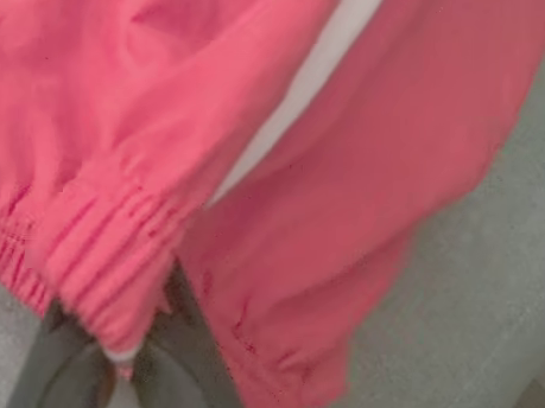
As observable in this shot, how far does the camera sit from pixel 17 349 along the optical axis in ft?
0.526

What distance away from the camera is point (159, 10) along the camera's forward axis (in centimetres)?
19.6

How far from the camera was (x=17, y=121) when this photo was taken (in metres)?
0.152

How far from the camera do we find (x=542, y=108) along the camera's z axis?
0.321 metres

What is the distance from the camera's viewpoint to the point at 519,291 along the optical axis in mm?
273

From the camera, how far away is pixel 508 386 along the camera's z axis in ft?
0.854

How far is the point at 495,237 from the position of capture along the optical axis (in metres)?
0.274
